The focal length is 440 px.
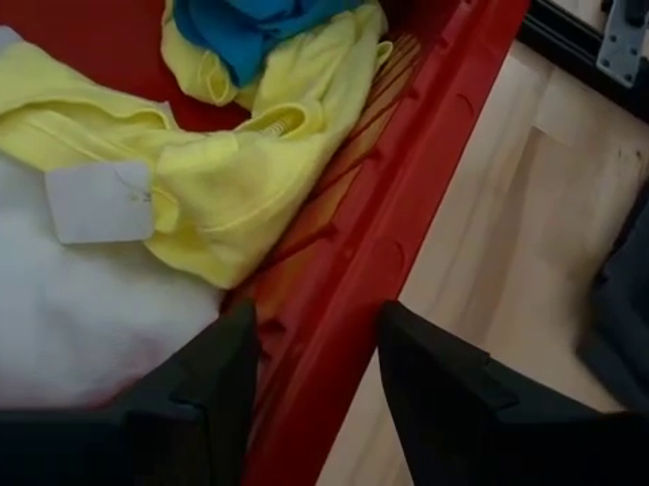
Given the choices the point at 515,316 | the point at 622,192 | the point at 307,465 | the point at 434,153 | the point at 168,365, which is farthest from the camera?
the point at 622,192

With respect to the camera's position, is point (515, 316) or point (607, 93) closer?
point (515, 316)

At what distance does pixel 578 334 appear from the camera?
1.248 feet

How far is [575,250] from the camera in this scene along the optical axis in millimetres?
417

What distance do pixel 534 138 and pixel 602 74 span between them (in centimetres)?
12.4

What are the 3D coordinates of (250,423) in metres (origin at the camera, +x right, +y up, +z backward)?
(-0.016, -0.039, -0.093)

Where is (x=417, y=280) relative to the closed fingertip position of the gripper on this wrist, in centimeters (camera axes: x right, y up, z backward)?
(7.2, -0.9, -24.4)

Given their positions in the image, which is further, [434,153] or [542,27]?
[542,27]

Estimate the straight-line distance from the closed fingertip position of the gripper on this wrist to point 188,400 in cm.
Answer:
5.4

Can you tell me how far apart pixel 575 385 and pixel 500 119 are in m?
0.258

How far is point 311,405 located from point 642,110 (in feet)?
1.897

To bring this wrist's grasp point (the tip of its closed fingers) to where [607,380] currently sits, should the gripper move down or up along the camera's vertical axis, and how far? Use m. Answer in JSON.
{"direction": "down", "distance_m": 0.090}

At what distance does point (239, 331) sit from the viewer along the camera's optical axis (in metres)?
0.084

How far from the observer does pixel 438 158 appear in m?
0.130

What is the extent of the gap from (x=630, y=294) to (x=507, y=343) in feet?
0.434

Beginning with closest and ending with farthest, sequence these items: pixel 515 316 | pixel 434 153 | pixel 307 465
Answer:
pixel 307 465 → pixel 434 153 → pixel 515 316

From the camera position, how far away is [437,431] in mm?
76

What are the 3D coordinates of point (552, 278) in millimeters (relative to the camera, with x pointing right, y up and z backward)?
(196, -31, -396)

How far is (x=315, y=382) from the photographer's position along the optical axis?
0.099 m

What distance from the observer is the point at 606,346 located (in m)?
0.381

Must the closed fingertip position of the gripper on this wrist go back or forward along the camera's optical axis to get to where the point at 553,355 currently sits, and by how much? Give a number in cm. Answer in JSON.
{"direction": "forward", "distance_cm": 25.5}

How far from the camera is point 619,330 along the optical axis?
386 millimetres

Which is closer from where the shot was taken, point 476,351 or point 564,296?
point 476,351

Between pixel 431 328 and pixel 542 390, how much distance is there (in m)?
0.026

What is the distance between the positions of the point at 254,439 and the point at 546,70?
0.548 meters

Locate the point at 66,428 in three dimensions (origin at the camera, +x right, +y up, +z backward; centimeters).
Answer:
(-2.1, -1.5, -3.3)

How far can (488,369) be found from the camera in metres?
0.072
